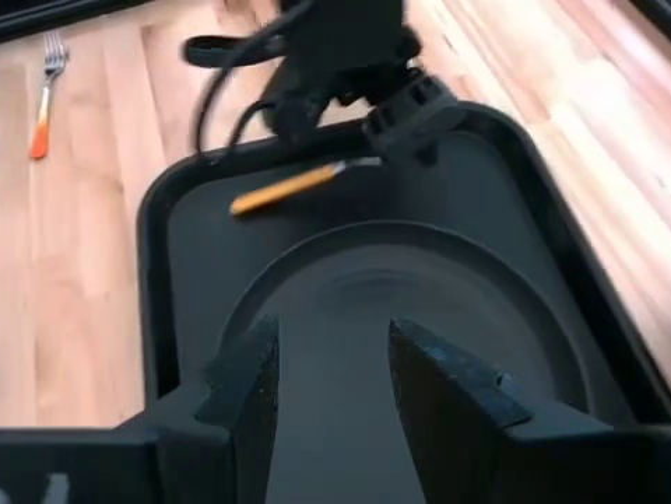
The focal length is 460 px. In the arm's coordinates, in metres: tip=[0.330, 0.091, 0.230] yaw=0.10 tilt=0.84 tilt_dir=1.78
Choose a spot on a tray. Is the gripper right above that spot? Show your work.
Tray: pixel (485, 196)
Where the gripper would land: (350, 436)
Error right in the image: about 0.127 m
Error up in the image: about 0.196 m
Image right, in the arm's axes = (cos(yaw), sin(yaw)) = (cos(0.10), sin(0.10)) = (0.995, 0.100)
Image up, in the arm's axes = (-sin(yaw), cos(yaw)) = (-0.100, 0.995)
Move = error right * image right + error up * image up = 0.127 * (0.995, 0.100) + 0.196 * (-0.100, 0.995) = (0.107, 0.208) m
Goal = tip + move = (0.330, 0.091) + (0.107, 0.208) = (0.437, 0.299) m
Distance to move = sqrt(0.107^2 + 0.208^2) = 0.234 m
Lined up (within 0.02 m)? 0.234 >= 0.02, so no
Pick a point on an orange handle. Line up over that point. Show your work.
Orange handle: pixel (277, 191)
Where the gripper would land: (350, 436)
Error right in the image: about -0.057 m
Error up in the image: about 0.205 m
Image right, in the arm's axes = (cos(yaw), sin(yaw)) = (cos(0.10), sin(0.10)) = (0.995, 0.100)
Image up, in the arm's axes = (-sin(yaw), cos(yaw)) = (-0.100, 0.995)
Move = error right * image right + error up * image up = -0.057 * (0.995, 0.100) + 0.205 * (-0.100, 0.995) = (-0.077, 0.198) m
Goal = tip + move = (0.330, 0.091) + (-0.077, 0.198) = (0.253, 0.289) m
Distance to move = sqrt((-0.077)^2 + 0.198^2) = 0.212 m
Lined up to begin with (within 0.02 m)? 0.212 >= 0.02, so no
